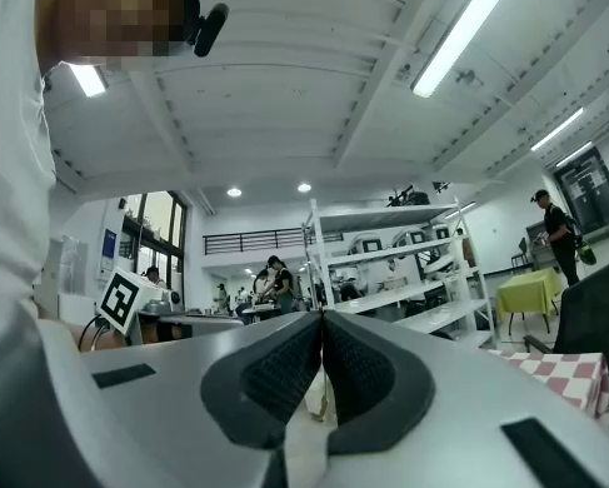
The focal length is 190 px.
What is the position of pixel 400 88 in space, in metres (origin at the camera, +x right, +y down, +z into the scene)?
(0.961, -1.571, 1.393)

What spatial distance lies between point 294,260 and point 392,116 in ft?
20.898

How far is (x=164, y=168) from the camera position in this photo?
85.17 inches

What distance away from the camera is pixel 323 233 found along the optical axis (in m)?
2.288

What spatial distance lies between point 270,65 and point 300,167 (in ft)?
4.347

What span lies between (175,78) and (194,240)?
6624 millimetres

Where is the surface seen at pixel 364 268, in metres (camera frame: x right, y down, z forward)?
(2.100, 0.891, 6.502)

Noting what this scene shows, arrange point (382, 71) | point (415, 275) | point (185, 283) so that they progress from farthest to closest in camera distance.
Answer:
point (185, 283)
point (415, 275)
point (382, 71)

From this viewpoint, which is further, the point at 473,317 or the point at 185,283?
the point at 185,283

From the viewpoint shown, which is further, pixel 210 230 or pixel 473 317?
pixel 210 230

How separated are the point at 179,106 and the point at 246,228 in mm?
6439

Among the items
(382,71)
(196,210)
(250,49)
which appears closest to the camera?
(250,49)

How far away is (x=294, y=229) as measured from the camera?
7986 mm

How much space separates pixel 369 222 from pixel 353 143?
941 mm

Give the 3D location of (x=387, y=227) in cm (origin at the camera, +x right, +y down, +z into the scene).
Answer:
(113.3, -21.7, 245.0)

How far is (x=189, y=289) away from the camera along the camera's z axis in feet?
20.074

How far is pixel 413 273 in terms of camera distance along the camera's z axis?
4362 mm

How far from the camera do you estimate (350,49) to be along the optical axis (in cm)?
103.4

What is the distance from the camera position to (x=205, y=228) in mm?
7556

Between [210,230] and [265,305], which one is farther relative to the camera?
[210,230]

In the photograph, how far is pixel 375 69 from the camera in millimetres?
1163

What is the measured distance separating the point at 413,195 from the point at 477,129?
5.239 feet

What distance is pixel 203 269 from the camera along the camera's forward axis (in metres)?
7.310
